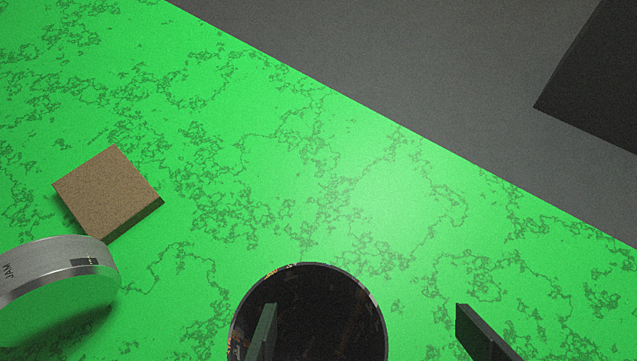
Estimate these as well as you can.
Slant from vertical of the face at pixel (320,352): 90 deg
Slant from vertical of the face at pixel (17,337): 0 deg
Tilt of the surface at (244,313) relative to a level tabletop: 89 deg
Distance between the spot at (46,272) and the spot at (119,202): 0.105 m
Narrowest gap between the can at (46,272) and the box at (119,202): 0.017 m
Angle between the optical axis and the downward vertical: 30 deg
